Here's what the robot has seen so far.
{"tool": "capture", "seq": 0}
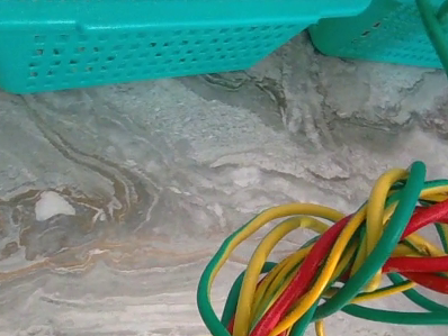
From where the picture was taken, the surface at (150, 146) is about 30 cm away.
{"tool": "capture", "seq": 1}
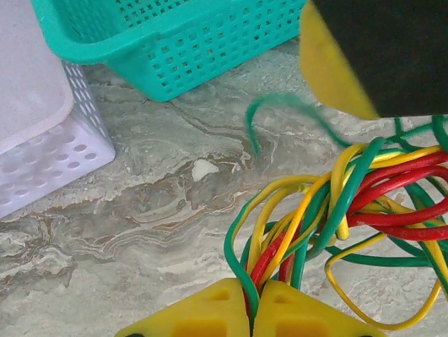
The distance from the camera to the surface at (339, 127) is 27 cm.
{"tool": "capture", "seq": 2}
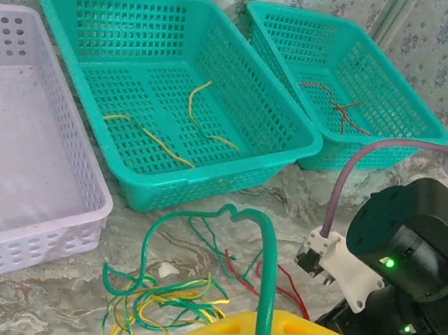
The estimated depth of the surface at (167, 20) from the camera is 62 cm.
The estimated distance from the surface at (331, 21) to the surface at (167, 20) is 33 cm.
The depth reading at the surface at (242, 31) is 70 cm.
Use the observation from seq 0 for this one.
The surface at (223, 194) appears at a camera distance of 30 cm.
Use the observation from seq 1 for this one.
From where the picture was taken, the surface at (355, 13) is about 7 cm away.
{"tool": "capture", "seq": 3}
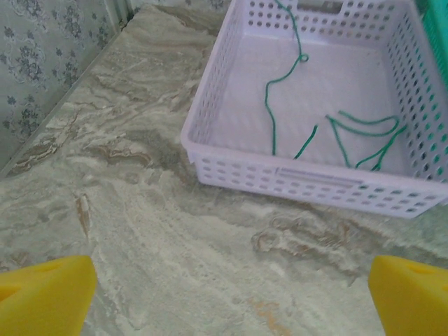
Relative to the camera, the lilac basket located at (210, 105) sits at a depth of 32 cm.
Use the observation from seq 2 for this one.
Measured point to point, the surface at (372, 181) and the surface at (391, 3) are 45 cm apart.
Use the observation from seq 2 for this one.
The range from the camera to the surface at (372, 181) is 61 cm.
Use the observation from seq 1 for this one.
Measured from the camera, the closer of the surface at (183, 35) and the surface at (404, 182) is the surface at (404, 182).
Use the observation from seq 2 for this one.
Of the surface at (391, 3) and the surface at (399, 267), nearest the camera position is the surface at (399, 267).
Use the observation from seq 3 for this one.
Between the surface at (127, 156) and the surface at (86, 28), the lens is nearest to the surface at (127, 156).
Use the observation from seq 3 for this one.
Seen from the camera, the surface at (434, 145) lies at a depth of 28 cm.
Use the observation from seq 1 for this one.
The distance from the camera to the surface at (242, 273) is 8 cm.
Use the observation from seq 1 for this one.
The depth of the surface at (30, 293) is 25 cm.
